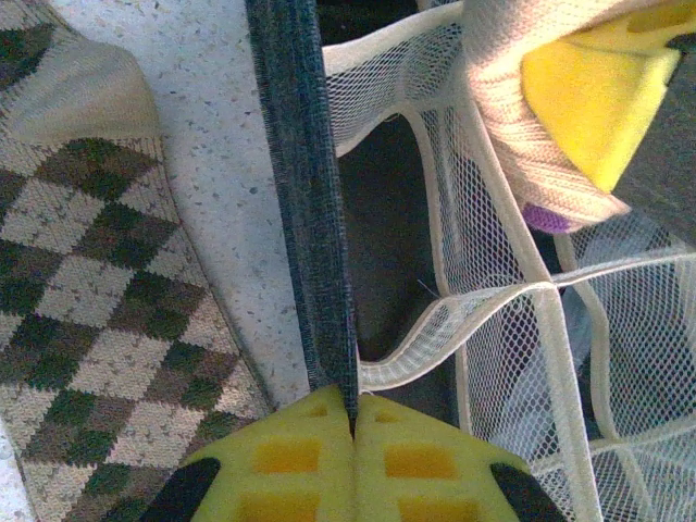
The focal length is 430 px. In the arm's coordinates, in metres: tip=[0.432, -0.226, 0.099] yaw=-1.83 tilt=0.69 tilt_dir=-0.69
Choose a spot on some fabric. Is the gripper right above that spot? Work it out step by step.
Fabric: pixel (124, 370)
Spot straight below the gripper: (287, 372)
Error right in the image ≈ -0.060 m
Error up in the image ≈ 0.003 m
Image right, in the arm's axes = (cos(yaw), sin(yaw)) = (cos(-1.83), sin(-1.83)) = (-0.256, -0.967)
Image up, in the arm's axes = (-sin(yaw), cos(yaw)) = (0.967, -0.256)
Move = error right × image right + error up × image up = -0.060 × (-0.256, -0.967) + 0.003 × (0.967, -0.256) = (0.018, 0.057) m
New position = tip + move = (0.432, -0.226) + (0.018, 0.057) = (0.450, -0.169) m
Distance to move = √(0.018² + 0.057²) = 0.060 m
Lined up (within 0.02 m)? 0.060 ≥ 0.02, so no
